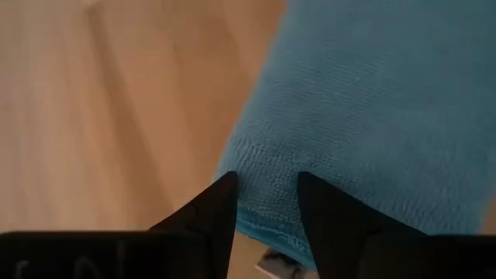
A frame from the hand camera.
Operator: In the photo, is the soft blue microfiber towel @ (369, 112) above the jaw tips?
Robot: yes
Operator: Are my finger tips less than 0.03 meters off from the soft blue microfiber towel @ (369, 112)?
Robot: no
